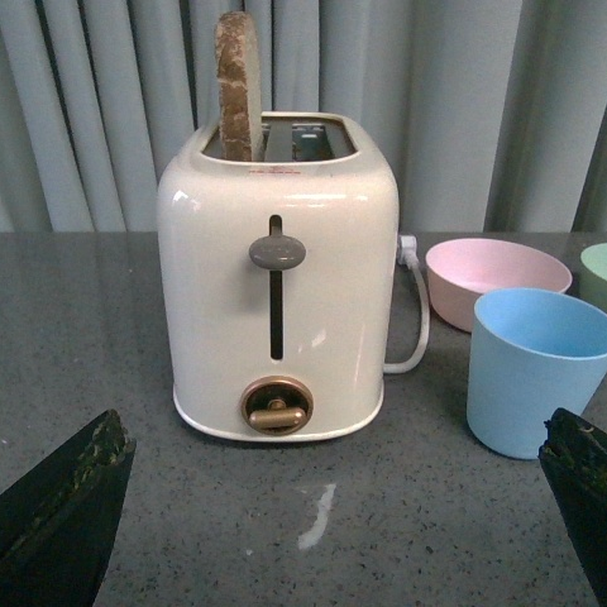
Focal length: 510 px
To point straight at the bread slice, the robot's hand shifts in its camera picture up.
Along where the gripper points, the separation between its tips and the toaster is 5 inches.
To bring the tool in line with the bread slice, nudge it left.
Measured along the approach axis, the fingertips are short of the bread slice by 9 inches.
